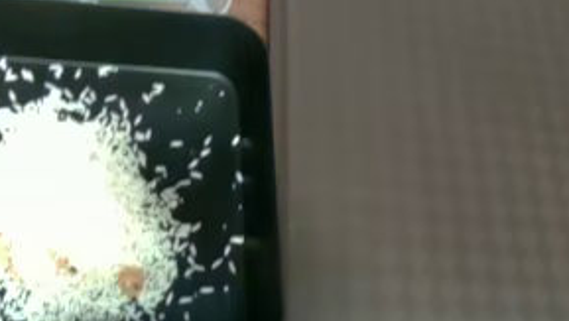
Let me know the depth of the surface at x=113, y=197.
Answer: 32.4 cm
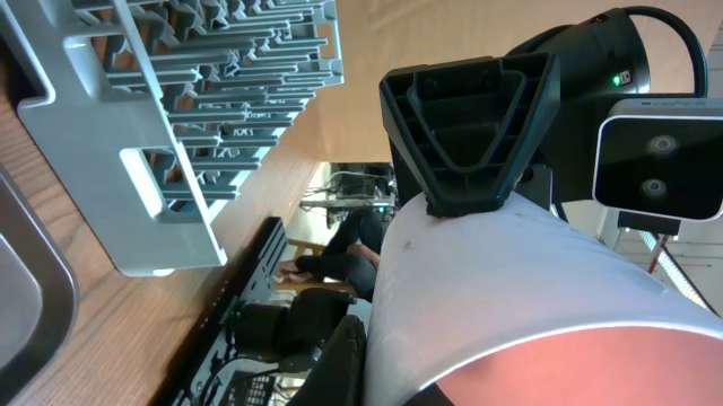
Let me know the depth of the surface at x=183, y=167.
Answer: 24.7 cm
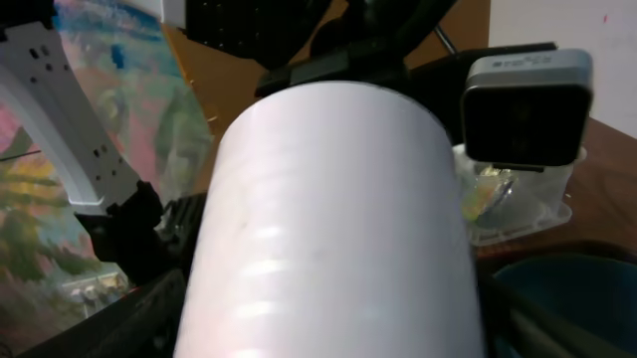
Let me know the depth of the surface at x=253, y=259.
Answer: 6.1 cm
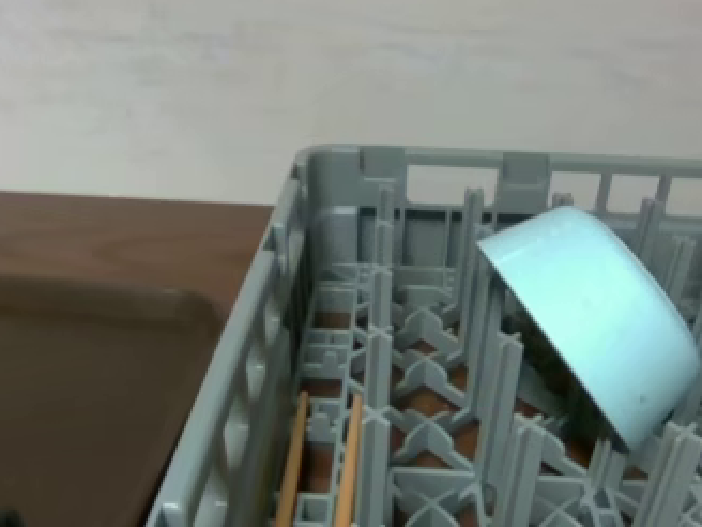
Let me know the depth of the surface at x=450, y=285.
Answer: 46.6 cm
